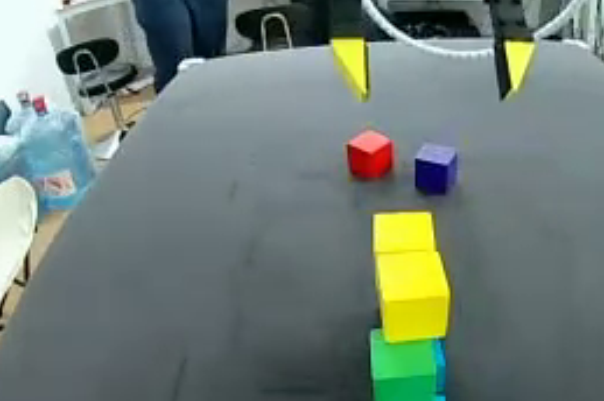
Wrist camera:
Hey, the place where the green cube at column 404, row 369 is: how would the red cube at column 371, row 152 have to move to get there, in the camera's left/right, up/down and forward/back? Answer: Right by 0.3 inches, then down by 5.8 inches, then back by 8.2 inches
Would getting the yellow cube at column 409, row 276 to the red cube at column 371, row 152 involve moving it closer to the camera or farther from the camera? Answer: Farther
the spot where the green cube at column 404, row 369 is: what camera-relative move (left/right, up/down, forward/back) gets the purple cube at column 434, row 159 there? Answer: Left by 1.8 inches, then down by 5.4 inches, then back by 7.4 inches
in the photo, does the purple cube at column 434, row 159 have to go down or up to get to the yellow cube at column 409, row 276? Answer: Down
Is the yellow cube at column 409, row 276 thinner than 3 inches across? Answer: Yes
